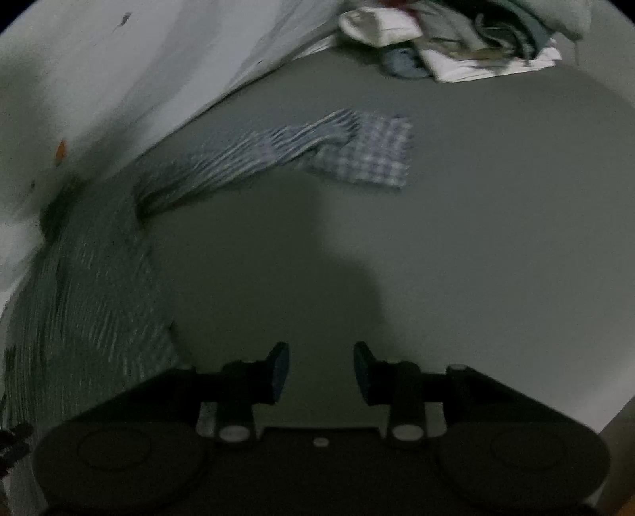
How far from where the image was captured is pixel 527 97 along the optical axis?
275 millimetres

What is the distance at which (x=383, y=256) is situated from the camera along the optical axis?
0.217 m

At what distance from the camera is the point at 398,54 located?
1.115 ft

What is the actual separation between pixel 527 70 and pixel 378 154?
0.368 m

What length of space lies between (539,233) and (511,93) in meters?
0.256

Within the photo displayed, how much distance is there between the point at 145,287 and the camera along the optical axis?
10.95 inches

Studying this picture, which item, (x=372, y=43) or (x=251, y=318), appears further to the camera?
(x=372, y=43)

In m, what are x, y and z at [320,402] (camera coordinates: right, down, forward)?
(-0.002, 0.084, 0.175)

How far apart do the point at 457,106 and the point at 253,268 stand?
306mm

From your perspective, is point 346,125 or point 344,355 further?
point 346,125

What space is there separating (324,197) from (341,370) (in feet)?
0.510

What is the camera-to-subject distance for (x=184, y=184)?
331mm

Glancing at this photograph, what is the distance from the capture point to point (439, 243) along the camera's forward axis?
0.208m

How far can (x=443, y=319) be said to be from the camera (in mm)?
179

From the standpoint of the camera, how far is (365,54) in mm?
444

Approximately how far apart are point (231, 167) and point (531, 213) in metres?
0.304

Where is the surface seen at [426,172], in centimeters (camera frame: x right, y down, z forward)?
(9.6, -9.2, 24.9)

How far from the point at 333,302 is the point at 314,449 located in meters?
0.159

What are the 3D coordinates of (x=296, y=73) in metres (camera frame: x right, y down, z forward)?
(-0.049, -0.377, 0.463)

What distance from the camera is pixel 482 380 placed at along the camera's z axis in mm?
75

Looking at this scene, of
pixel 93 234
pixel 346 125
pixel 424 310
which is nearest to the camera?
pixel 424 310

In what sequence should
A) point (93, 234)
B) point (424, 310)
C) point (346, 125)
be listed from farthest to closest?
point (93, 234)
point (346, 125)
point (424, 310)

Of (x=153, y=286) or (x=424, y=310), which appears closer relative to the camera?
(x=424, y=310)
